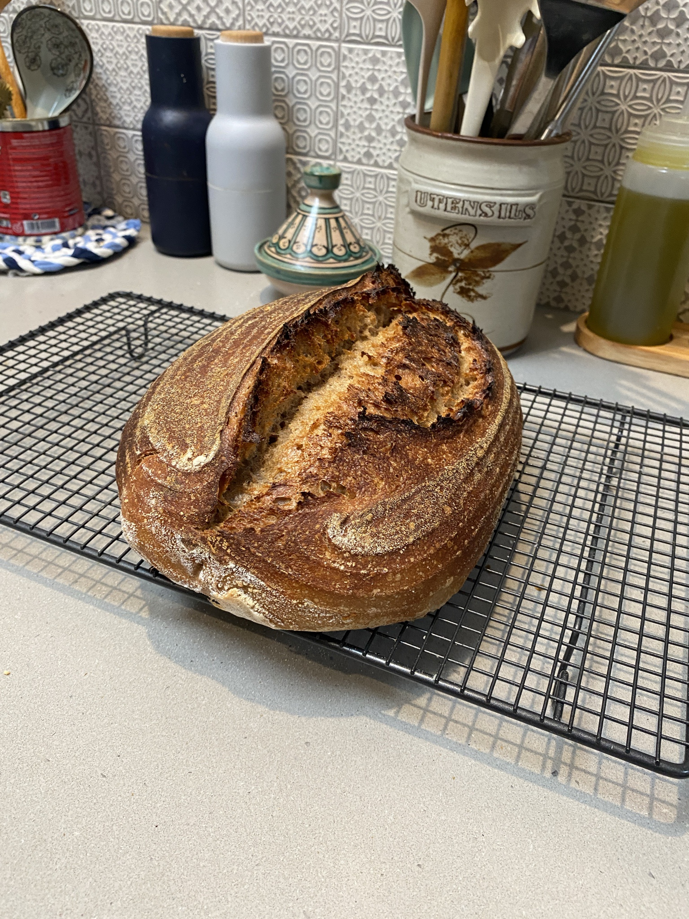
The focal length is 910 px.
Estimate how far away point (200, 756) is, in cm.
43.8
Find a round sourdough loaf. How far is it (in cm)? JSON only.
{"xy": [323, 457], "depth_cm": 47.3}
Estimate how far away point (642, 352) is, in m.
0.712
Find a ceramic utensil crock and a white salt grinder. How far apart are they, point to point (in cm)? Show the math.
Ceramic utensil crock: at (477, 224), depth ≈ 64.1 cm
White salt grinder: at (244, 151), depth ≈ 78.1 cm
Gap in the image plane ≈ 20.4 cm
Depth gap = 78.1 − 64.1 = 14.0 cm
Distance = √(gap in the image plane² + depth gap²) = √(20.4² + 14.0²) = 24.7 cm
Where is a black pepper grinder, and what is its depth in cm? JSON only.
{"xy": [176, 143], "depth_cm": 81.0}
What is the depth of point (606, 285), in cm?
70.4
